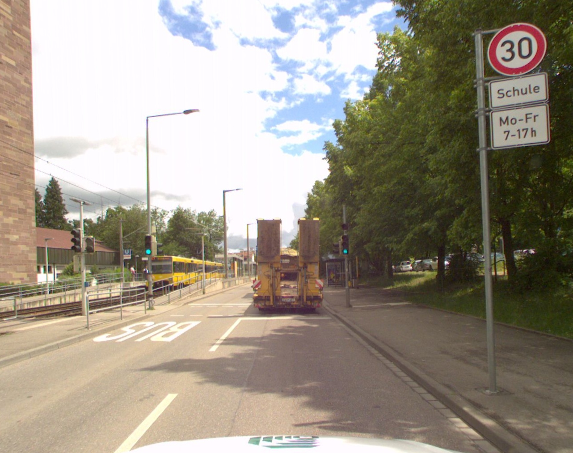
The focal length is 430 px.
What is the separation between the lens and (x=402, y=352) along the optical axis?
7411 mm

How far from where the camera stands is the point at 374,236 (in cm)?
2084

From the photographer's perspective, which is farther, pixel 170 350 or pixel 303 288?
pixel 303 288

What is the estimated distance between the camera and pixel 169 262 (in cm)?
4360

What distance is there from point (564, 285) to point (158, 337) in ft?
43.8

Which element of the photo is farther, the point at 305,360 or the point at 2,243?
the point at 2,243

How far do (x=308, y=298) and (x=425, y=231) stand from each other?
523 cm

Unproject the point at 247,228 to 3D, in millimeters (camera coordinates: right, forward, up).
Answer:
(-6534, 71998, -448)

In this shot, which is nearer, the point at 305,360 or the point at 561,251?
the point at 305,360

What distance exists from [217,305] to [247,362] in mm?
13077

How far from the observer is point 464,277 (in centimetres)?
2358

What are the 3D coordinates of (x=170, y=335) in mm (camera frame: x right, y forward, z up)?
(-2881, 10485, -2668)

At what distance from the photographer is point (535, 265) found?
614 inches

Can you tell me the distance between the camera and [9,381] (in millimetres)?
5968

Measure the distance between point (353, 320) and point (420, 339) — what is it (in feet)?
12.8

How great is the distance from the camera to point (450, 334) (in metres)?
9.15

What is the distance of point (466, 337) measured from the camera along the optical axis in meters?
8.63

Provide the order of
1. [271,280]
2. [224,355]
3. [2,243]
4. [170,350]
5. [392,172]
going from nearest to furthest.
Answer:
[224,355], [170,350], [271,280], [392,172], [2,243]

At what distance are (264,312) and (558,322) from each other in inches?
381

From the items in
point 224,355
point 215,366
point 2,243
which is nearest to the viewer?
point 215,366

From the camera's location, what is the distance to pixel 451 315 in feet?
41.5

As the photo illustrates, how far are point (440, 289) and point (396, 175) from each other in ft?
23.0

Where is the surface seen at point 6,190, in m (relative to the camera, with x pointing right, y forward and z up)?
(-22.79, 35.20, 2.84)
